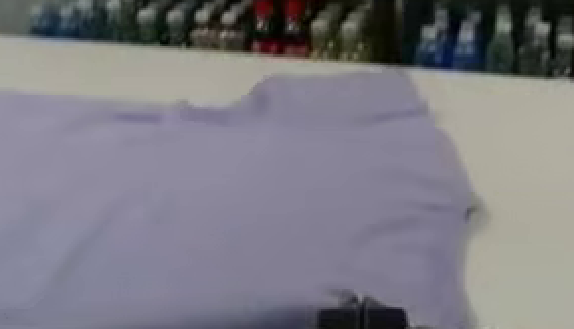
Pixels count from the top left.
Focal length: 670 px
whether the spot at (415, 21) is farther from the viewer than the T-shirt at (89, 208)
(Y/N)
Y
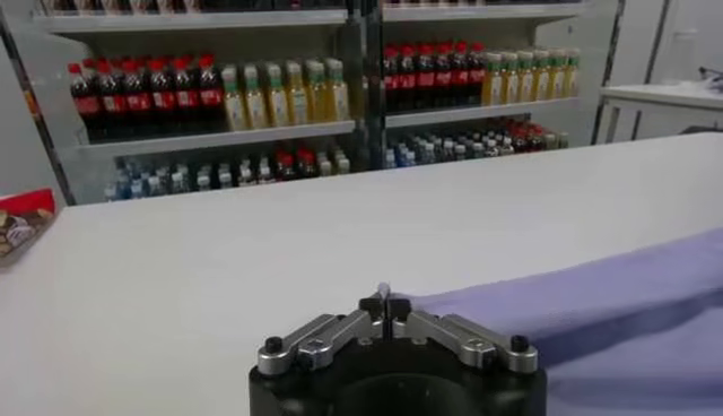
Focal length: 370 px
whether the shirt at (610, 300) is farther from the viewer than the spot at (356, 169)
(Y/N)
N
